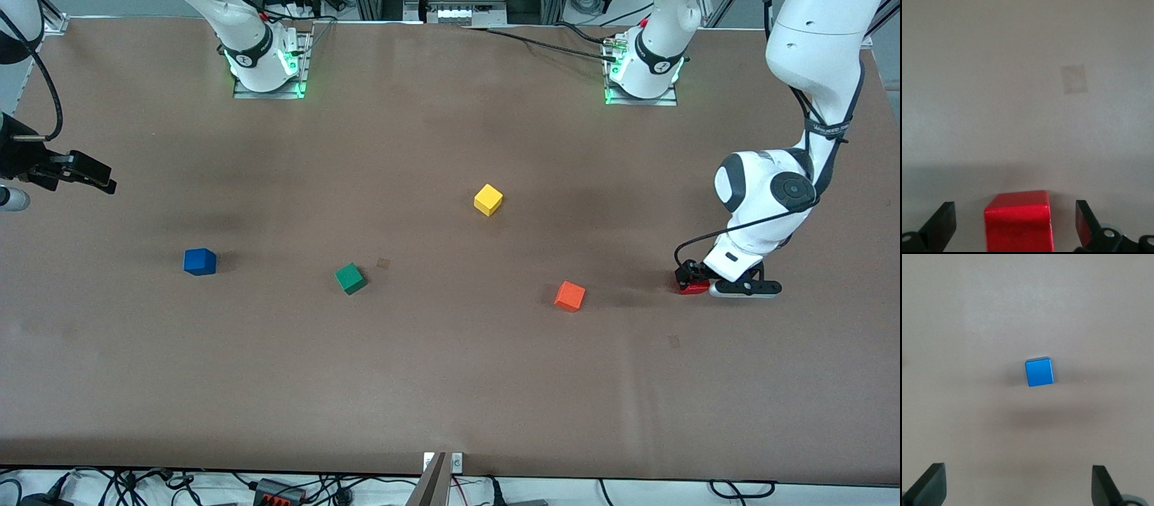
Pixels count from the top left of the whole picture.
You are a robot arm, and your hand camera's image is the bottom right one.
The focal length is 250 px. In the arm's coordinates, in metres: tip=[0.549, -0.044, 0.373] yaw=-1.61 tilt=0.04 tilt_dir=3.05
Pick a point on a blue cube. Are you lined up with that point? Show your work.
Blue cube: pixel (1039, 371)
Going straight down, the gripper lands at: (1030, 384)
Gap right in the picture ≈ 0.017 m
Gap up in the picture ≈ 0.024 m
Picture right, in the arm's axes = (cos(yaw), sin(yaw)) = (cos(-1.61), sin(-1.61)) = (-0.039, -0.999)
Picture up, in the arm's axes = (-sin(yaw), cos(yaw)) = (0.999, -0.039)
Move = gap right * picture right + gap up * picture up = 0.017 * (-0.039, -0.999) + 0.024 * (0.999, -0.039) = (0.023, -0.018) m
Target = tip + move = (0.549, -0.044) + (0.023, -0.018) = (0.572, -0.062) m
Length of the move = sqrt(0.023^2 + (-0.018)^2) = 0.029 m
Lined up (within 0.02 m)? 0.029 >= 0.02, so no
